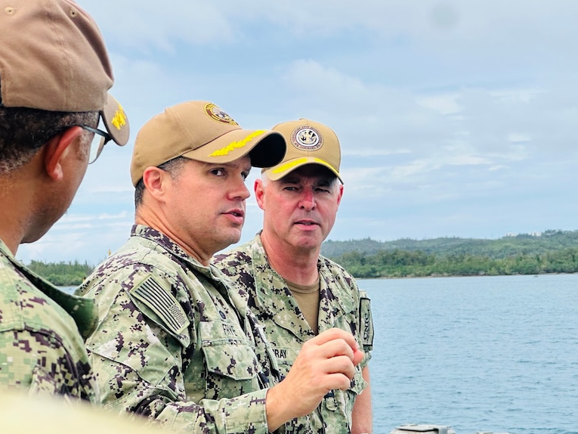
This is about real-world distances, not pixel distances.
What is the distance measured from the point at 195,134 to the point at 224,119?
16 cm

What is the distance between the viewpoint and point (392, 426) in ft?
103

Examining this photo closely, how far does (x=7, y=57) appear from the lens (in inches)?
52.9

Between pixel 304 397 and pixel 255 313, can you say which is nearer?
pixel 304 397

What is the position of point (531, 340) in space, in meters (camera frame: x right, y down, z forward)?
(18.15, 9.24, 62.53)

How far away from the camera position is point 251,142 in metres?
2.99

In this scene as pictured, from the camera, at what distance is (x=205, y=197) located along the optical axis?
2.97 meters

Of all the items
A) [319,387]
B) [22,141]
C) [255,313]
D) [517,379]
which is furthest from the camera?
[517,379]

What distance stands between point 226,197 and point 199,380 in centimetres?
68

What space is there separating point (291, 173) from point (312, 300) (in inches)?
27.0

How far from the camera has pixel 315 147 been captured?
4.38 meters

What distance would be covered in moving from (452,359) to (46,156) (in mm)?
53395

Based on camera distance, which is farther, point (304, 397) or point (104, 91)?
point (304, 397)

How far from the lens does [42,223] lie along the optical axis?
5.05 feet

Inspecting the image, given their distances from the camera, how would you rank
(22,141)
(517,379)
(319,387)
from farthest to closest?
1. (517,379)
2. (319,387)
3. (22,141)

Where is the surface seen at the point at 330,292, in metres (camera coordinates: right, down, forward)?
(0.22, 0.41, 4.51)

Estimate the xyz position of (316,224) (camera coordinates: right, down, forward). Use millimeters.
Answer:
(141, 41, 4355)

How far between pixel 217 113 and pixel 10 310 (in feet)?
6.60

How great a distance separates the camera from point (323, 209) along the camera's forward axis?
4442 mm

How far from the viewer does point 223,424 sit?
7.99ft

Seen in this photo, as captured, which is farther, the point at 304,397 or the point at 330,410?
the point at 330,410

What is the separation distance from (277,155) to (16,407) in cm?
281

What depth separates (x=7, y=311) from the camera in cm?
116
